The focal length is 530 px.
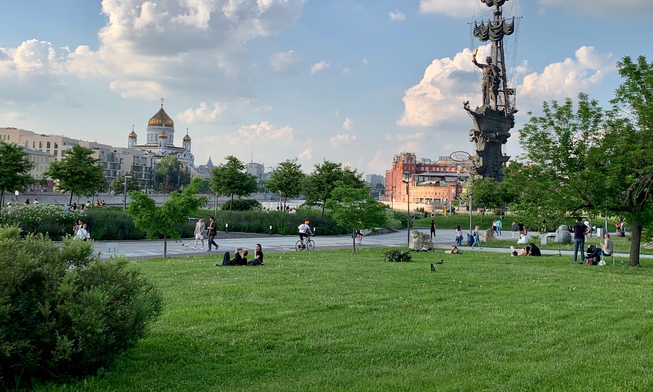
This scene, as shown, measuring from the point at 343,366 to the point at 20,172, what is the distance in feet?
144

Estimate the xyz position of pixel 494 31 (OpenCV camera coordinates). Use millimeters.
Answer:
(23882, -23302, 75750)

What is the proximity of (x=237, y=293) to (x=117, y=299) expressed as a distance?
531cm

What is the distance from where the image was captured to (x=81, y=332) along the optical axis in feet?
20.2

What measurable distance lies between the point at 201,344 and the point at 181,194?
1535 cm

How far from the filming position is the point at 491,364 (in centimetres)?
696

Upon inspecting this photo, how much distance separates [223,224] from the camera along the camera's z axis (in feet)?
130

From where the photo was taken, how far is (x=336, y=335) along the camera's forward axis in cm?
848

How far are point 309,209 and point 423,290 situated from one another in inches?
1384

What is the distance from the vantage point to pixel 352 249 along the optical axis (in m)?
27.0

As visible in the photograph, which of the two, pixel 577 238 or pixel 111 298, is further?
pixel 577 238

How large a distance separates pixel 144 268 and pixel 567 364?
14.1m

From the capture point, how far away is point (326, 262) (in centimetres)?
1962

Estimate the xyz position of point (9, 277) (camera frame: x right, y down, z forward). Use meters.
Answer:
(-3.56, 0.92, 6.00)

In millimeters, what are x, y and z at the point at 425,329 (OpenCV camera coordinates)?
(1621, 2200, 8758)

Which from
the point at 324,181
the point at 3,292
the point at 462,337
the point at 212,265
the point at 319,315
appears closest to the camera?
the point at 3,292

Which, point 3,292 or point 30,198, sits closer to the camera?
point 3,292

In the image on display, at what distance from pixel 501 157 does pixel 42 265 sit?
64.2m

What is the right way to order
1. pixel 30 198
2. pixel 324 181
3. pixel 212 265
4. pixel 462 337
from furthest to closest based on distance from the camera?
pixel 30 198 > pixel 324 181 > pixel 212 265 > pixel 462 337

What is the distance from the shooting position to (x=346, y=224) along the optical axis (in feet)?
82.4

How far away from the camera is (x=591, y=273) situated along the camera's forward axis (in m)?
17.0

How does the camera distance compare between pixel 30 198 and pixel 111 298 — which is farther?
pixel 30 198

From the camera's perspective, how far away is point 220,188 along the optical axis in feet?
164
